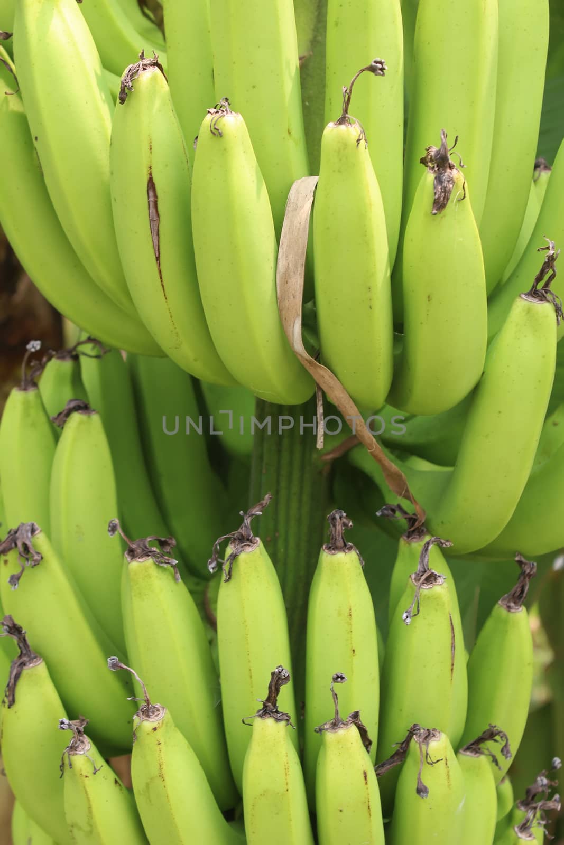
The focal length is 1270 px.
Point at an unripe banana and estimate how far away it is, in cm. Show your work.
Position in the image: (353, 262)
Edges: (356, 74), (361, 404)
Span in the image = sqrt((361 - 356)^2 + (404 - 74)^2) = 330 px
True span: about 15.2 cm
Depth = focal length * true span / span in the image = 1270 * 15.2 / 330 = 58.5 cm
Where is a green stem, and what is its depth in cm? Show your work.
Position in the image: (290, 511)
Edges: (285, 407), (297, 716)
Span in the image = sqrt((297 - 285)^2 + (716 - 407)^2) = 309 px
True span: about 17.6 cm
Depth = focal length * true span / span in the image = 1270 * 17.6 / 309 = 72.3 cm
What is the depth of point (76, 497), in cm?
71.2
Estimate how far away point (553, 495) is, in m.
0.667
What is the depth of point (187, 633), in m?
0.656
